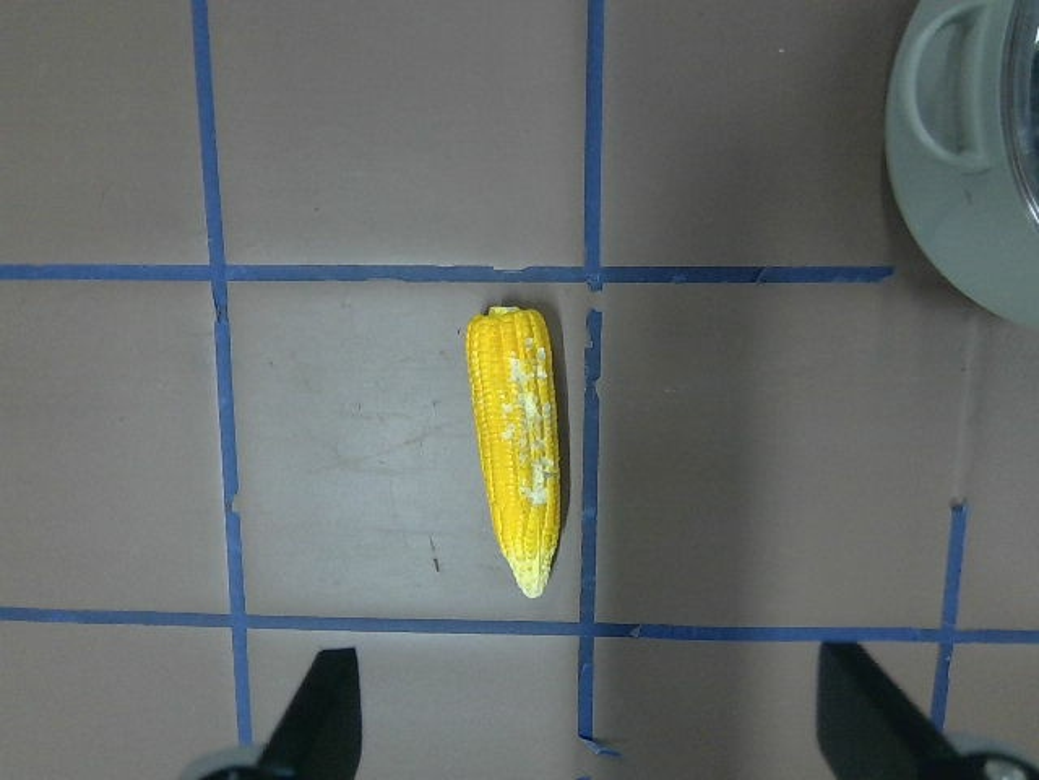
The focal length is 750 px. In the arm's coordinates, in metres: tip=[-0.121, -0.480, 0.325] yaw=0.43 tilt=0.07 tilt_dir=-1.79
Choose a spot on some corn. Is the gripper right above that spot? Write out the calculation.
Corn: at (507, 340)
Going straight down, the gripper lands at: (565, 398)
Error right in the picture ≈ -0.035 m
Error up in the picture ≈ 0.040 m
Picture right, in the arm's axes = (cos(yaw), sin(yaw)) = (cos(0.43), sin(0.43)) = (0.909, 0.417)
Picture up, in the arm's axes = (-sin(yaw), cos(yaw)) = (-0.417, 0.909)
Move = error right × picture right + error up × picture up = -0.035 × (0.909, 0.417) + 0.040 × (-0.417, 0.909) = (-0.048, 0.022) m
New position = tip + move = (-0.121, -0.480) + (-0.048, 0.022) = (-0.169, -0.458) m
Distance to move = √((-0.048)² + 0.022²) = 0.053 m
Lined up (within 0.02 m)? 0.053 ≥ 0.02, so no
